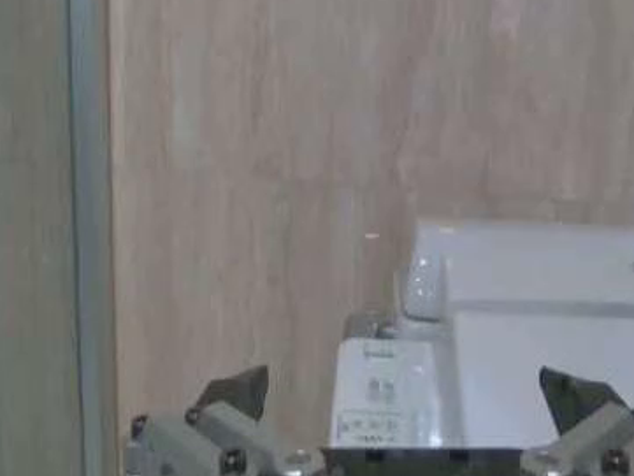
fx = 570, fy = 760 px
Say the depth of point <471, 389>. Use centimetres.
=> 39.2 centimetres.
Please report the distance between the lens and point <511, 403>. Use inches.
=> 15.0 inches.
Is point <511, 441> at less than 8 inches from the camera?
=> No.
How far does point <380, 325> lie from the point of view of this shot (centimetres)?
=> 59.6 centimetres.
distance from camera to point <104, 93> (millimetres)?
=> 747 millimetres.
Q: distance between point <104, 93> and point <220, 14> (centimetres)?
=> 16.3 centimetres.
